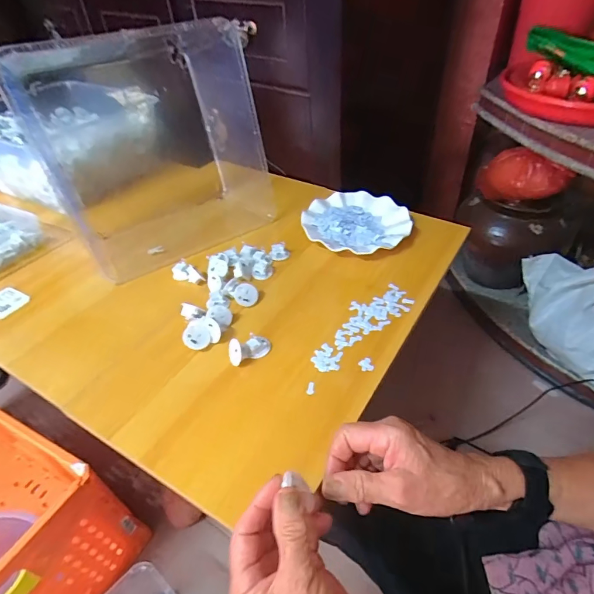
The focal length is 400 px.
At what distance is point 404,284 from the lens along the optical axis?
1.950ft

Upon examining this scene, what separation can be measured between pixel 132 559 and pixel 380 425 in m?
0.714

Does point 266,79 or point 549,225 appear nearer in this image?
point 266,79

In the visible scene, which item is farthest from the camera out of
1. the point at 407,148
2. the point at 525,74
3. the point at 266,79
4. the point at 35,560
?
the point at 407,148

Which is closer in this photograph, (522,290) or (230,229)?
(230,229)

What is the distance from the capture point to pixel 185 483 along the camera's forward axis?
1.314ft

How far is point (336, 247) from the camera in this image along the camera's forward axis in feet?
2.159

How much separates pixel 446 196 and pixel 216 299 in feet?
3.665

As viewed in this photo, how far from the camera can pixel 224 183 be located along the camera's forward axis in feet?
2.706

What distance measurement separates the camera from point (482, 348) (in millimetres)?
1183

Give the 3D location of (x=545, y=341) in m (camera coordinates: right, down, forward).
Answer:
(0.635, 0.113, 0.977)

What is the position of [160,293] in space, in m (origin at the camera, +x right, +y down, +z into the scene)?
(-0.202, -0.004, 0.620)

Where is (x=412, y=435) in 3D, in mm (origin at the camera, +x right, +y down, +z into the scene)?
(90, 108, 301)

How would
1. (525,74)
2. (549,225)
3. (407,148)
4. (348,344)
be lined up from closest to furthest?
(348,344) → (525,74) → (549,225) → (407,148)

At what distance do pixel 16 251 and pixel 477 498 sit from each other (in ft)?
2.473

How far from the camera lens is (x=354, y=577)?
0.507m

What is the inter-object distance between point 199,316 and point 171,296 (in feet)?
0.272

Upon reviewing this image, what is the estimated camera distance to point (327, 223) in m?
0.698

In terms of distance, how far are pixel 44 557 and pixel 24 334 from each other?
1.095 ft

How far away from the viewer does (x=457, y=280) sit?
128.6 cm

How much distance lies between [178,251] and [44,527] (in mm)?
456

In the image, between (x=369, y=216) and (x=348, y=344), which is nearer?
(x=348, y=344)

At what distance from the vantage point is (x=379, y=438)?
1.003 ft
